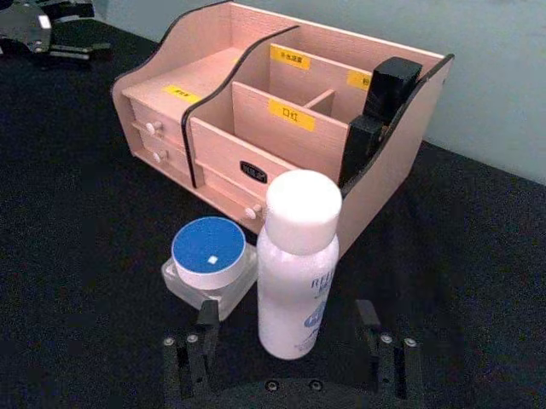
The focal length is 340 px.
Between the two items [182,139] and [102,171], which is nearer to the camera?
[182,139]

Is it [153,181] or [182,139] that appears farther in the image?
[153,181]

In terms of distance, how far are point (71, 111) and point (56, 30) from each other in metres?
0.387

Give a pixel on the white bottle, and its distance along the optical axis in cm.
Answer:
[294,282], 16.7 cm

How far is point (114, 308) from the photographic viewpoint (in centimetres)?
26.7

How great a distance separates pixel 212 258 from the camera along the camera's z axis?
235 mm

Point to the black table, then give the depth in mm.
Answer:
[77,256], 302 mm

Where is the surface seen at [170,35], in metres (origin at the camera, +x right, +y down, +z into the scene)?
(-0.112, -0.189, 0.372)

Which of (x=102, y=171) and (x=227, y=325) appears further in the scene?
(x=102, y=171)

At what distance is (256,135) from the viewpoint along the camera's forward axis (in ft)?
1.126

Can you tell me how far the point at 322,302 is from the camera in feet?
0.631

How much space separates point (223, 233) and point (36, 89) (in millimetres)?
484

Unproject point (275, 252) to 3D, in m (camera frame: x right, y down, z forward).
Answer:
(0.002, 0.023, 0.164)

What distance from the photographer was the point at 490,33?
35.1cm

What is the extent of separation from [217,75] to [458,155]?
314 millimetres

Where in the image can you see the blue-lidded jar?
(210, 256)

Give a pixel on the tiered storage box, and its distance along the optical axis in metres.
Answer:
(246, 128), 0.347 metres

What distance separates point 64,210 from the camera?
34.2 centimetres

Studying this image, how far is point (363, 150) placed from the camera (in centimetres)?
24.3

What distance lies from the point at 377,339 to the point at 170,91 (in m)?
0.318

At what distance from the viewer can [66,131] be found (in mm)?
445
